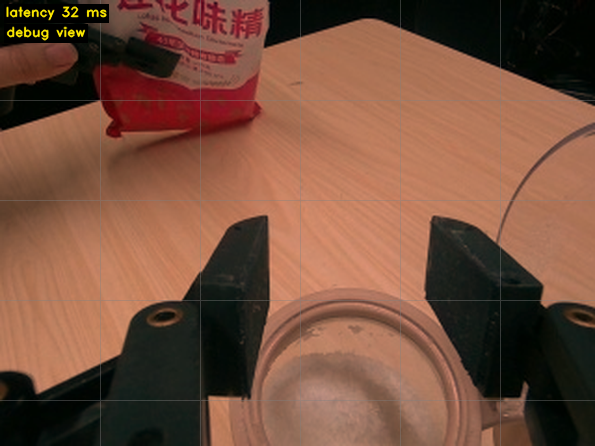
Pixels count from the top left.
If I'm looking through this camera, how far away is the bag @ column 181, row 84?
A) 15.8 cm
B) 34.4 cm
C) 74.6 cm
B)
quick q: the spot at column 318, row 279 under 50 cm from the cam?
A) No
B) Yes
B)
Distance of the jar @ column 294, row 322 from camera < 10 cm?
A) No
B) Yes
A)
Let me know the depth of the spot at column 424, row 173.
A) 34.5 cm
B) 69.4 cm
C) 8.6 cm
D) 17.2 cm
A)
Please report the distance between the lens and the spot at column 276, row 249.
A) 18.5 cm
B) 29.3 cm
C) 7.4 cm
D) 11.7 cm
B)
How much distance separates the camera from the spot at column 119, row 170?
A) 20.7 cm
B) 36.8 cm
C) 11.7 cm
B)
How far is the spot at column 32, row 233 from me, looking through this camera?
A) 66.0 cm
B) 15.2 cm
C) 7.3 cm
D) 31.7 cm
D)
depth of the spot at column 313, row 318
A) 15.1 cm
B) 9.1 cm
A)
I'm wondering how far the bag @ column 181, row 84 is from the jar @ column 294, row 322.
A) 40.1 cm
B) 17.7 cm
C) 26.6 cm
C)
